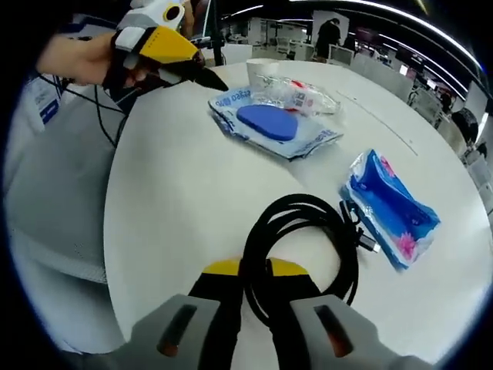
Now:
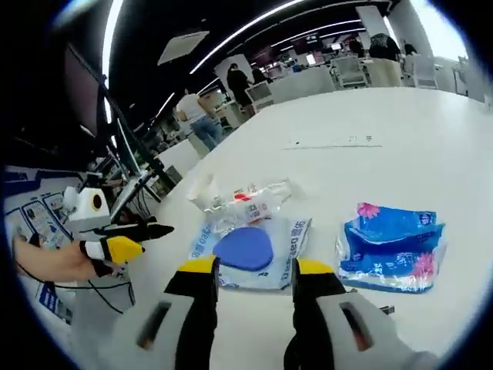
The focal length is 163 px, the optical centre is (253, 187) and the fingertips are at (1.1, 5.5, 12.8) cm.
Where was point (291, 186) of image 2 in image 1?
[338, 110]
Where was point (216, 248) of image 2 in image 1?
[242, 108]
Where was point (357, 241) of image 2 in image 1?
[371, 175]
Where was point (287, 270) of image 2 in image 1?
[305, 149]
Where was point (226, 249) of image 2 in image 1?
[251, 112]
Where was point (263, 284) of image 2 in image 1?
[274, 148]
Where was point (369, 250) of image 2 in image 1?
[376, 189]
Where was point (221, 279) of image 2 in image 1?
[233, 128]
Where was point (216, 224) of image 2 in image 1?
[255, 93]
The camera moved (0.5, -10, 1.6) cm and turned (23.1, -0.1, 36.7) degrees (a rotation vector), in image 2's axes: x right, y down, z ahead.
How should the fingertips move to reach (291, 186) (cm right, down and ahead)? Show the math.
Match in image 1: (338, 110)
Lens distortion: too large to triangulate
Depth by eye: about 31.2 cm
Right of the camera = (x - centre x) * depth / focal length = (291 - 253) * 31.2 / 163 = 7.3 cm
Down from the camera = (y - centre y) * depth / focal length = (186 - 187) * 31.2 / 163 = -0.2 cm
Offset = (right, down, depth) - fingertips = (7.3, -0.2, 31.2) - (1.1, 5.5, 12.8) = (6.2, -5.7, 18.4) cm
Would closing now pinch that exact spot? no
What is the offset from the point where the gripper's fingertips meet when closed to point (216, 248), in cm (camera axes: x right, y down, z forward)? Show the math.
Match in image 1: (242, 108)
Lens distortion: too large to triangulate
Depth by eye: about 26.7 cm
Right of the camera: about -6.7 cm
Down from the camera: about 10.8 cm
Offset = (right, down, depth) - fingertips = (-6.7, 10.8, 26.7) - (1.1, 5.5, 12.8) = (-7.8, 5.3, 13.9) cm
Would closing now pinch that exact spot? no
